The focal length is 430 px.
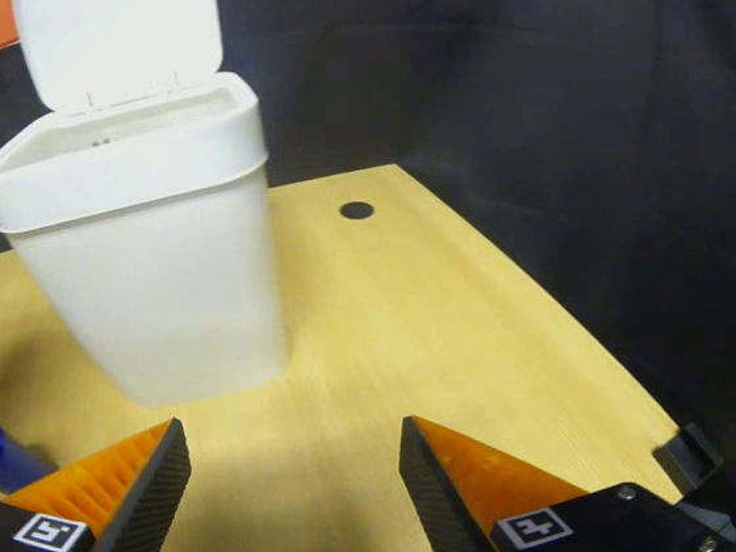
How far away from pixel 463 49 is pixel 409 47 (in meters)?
0.10

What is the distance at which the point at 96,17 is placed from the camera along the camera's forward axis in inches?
9.65

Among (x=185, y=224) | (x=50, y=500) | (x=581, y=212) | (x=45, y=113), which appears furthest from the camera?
(x=581, y=212)

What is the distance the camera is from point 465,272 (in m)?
0.51

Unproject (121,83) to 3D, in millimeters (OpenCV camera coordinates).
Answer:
(-220, -203, 301)

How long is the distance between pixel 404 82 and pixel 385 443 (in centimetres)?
54.1

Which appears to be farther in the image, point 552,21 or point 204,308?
point 552,21

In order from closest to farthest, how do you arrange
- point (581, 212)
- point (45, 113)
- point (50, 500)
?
point (50, 500) < point (45, 113) < point (581, 212)

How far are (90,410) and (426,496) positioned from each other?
35.8 centimetres

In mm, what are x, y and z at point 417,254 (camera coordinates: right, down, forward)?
(64, -30, 536)

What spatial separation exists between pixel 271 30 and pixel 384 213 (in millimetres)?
331

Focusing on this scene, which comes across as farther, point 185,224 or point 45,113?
point 45,113

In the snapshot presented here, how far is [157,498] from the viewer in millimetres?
100

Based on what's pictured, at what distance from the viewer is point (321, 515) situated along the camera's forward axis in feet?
0.88

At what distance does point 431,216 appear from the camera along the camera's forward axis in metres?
0.61

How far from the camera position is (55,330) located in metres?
0.40

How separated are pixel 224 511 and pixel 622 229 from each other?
0.75 m

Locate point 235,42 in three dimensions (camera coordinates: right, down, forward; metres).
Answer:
(-0.152, -0.331, 0.432)

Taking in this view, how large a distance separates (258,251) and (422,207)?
15.69 inches

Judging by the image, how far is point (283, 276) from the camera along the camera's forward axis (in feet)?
1.64

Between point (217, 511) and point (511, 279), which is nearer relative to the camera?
point (217, 511)

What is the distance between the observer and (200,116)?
326 mm

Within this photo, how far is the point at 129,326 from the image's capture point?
27.0 cm
